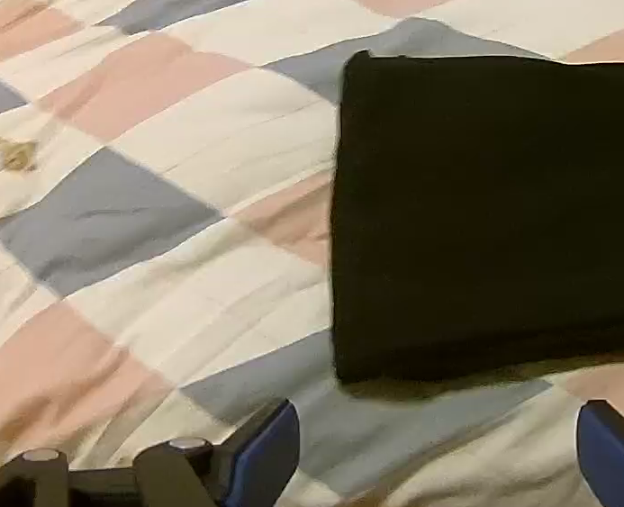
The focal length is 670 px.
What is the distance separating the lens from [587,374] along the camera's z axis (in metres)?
0.369

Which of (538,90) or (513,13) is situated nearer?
(538,90)

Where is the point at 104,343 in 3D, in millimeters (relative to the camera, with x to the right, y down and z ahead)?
(-144, 60, 449)

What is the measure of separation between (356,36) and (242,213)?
190 mm

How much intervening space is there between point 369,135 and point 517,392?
0.189 metres

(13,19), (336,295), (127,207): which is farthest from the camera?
(13,19)

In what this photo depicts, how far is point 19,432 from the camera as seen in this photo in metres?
0.440

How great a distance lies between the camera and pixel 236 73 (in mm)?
544

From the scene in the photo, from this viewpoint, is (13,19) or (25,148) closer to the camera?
(25,148)

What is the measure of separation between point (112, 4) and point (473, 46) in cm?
38.7

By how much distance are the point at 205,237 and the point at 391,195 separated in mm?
136

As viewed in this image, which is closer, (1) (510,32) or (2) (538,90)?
(2) (538,90)

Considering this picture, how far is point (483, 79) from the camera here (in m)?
0.438

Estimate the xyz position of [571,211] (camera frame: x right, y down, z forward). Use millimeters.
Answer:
(159, -27, 399)

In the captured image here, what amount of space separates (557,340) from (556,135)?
5.62 inches

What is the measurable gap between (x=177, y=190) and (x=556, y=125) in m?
0.272

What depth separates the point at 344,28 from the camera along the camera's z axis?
0.559 metres

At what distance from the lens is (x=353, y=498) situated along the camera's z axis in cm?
39.2

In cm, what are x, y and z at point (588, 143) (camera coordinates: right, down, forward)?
(18.0, -7.4, 41.7)

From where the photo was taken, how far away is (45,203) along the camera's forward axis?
1.728ft

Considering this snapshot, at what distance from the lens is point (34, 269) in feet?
1.629

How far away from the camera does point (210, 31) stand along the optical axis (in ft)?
1.929

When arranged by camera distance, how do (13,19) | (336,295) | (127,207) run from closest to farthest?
(336,295) → (127,207) → (13,19)
